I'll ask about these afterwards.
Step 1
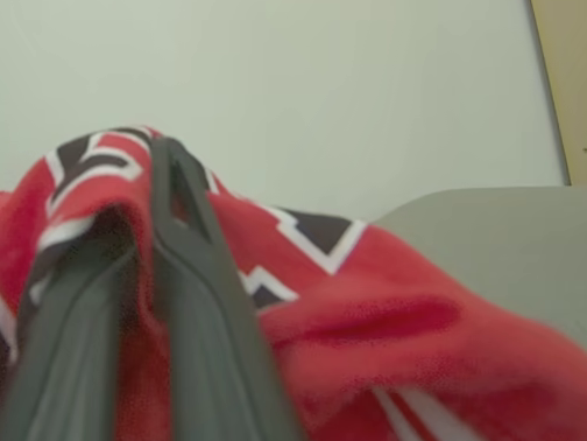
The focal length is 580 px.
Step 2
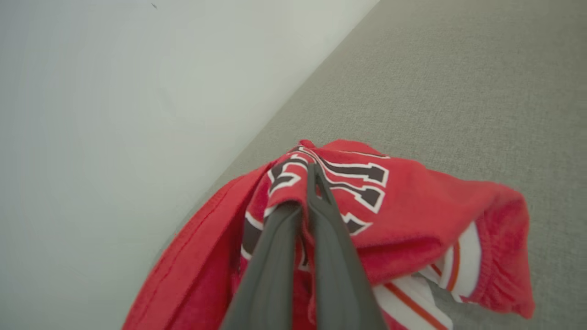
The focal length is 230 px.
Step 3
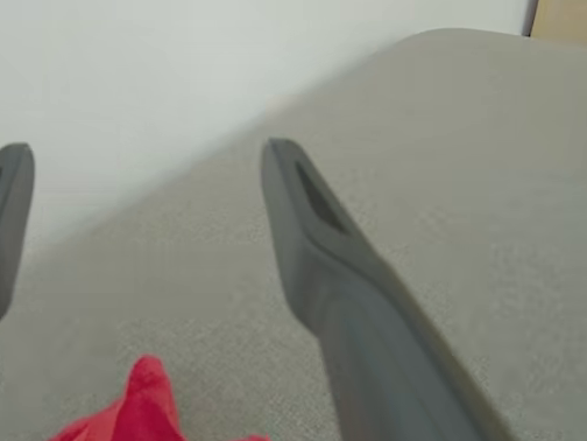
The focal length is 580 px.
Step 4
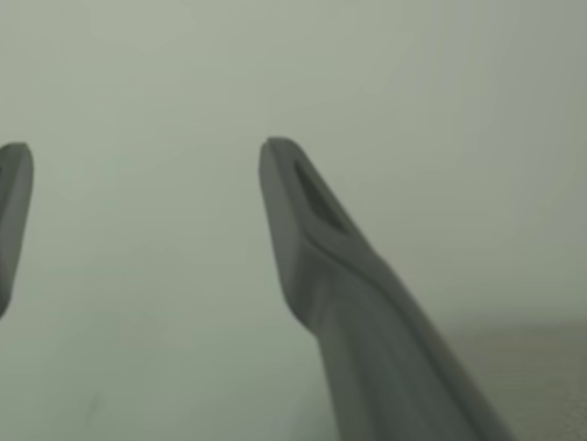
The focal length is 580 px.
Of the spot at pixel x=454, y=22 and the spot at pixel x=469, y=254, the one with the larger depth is the spot at pixel x=469, y=254.
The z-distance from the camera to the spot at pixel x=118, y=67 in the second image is 11 inches.
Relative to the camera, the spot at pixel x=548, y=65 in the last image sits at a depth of 18 inches.
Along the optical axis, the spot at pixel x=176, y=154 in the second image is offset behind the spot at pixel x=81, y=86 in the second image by 4 inches.
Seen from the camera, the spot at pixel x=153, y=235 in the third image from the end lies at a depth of 16 inches.
